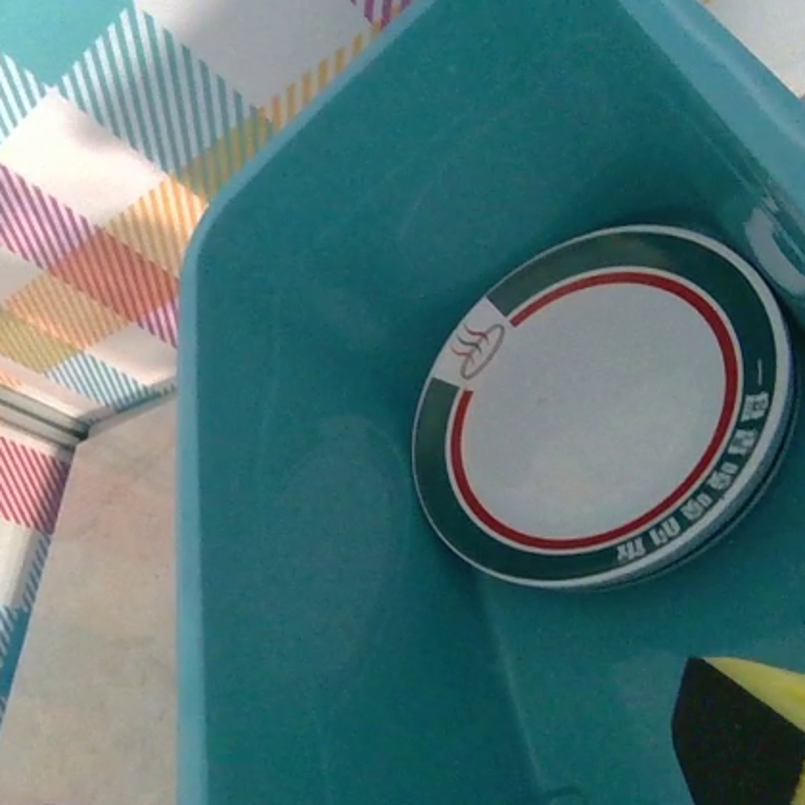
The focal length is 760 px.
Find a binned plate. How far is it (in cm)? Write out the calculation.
Location: (604, 403)
Endpoints: (417, 490), (789, 330)
Size in pixels = sqrt((789 - 417)^2 + (490 - 330)^2) = 405 px
Actual size: about 18.0 cm
Distance from the camera = focal length * actual size / size in pixels = 760 * 18.0 / 405 = 33.8 cm
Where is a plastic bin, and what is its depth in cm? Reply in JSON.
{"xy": [340, 587], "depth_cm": 31.4}
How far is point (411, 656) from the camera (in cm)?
32.4
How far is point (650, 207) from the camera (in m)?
0.374
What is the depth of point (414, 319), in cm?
43.0
